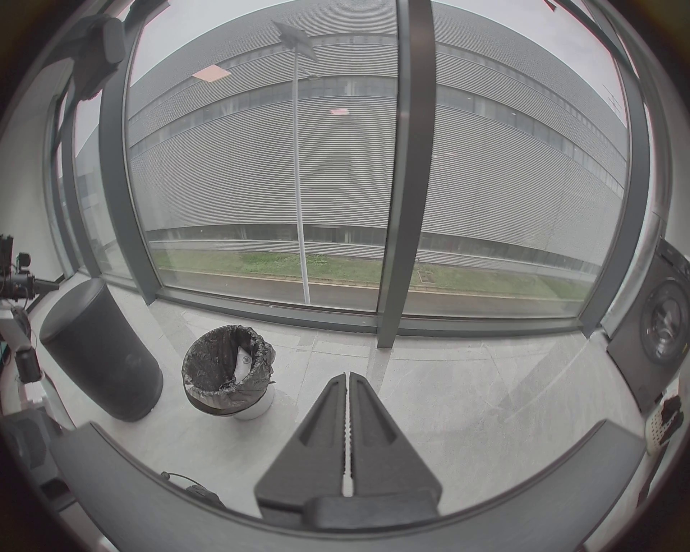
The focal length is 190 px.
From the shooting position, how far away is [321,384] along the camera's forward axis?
59.2 centimetres
